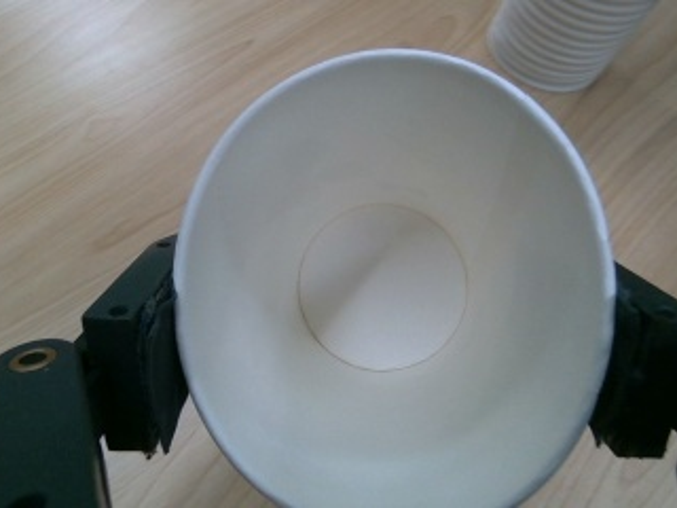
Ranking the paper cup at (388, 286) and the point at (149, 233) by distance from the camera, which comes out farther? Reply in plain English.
The point at (149, 233) is further.
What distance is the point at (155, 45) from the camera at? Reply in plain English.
Approximately 25.9 centimetres.
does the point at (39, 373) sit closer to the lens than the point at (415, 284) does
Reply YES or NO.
YES
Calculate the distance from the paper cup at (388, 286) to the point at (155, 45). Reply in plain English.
Around 21.9 centimetres, point to point.
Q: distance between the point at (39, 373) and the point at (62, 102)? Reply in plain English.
Somewhere around 22.4 centimetres.
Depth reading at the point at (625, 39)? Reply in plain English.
Around 25.8 centimetres.
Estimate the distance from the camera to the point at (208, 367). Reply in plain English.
Close to 8.0 centimetres.
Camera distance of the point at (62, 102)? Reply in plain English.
About 23.3 centimetres.
